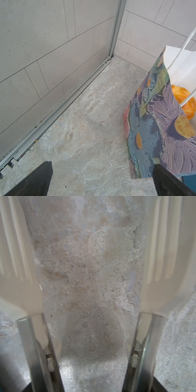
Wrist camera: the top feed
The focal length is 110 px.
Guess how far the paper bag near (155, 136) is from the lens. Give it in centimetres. ~22.1 centimeters
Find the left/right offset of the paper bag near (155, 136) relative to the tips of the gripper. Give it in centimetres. 10.7 centimeters to the right
